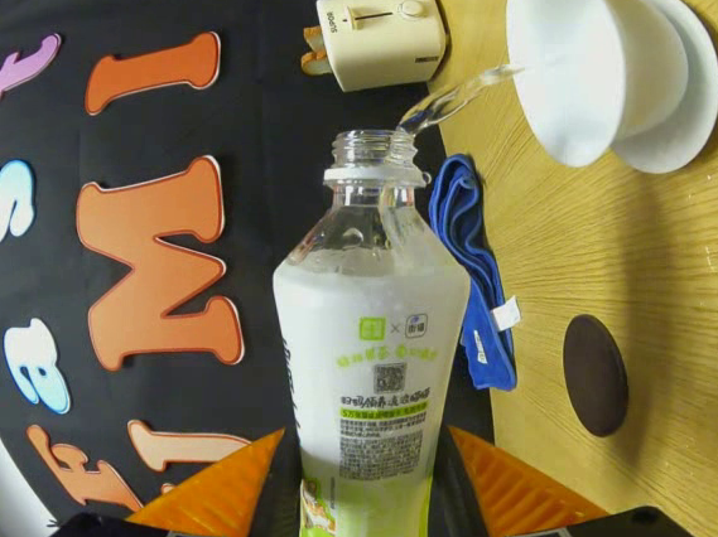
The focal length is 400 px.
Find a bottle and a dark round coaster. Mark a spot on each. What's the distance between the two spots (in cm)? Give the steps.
Bottle: pixel (371, 282), depth ≈ 9.3 cm
Dark round coaster: pixel (596, 371), depth ≈ 22.3 cm
Offset in the image plane ≈ 16.7 cm
Depth offset = 22.3 - 9.3 = 13.0 cm
Total distance = sqrt(offset in the image plane^2 + depth offset^2) = sqrt(16.7^2 + 13.0^2) = 21.2 cm
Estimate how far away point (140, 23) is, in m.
0.633
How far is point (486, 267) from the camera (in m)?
0.470
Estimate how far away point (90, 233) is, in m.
0.629
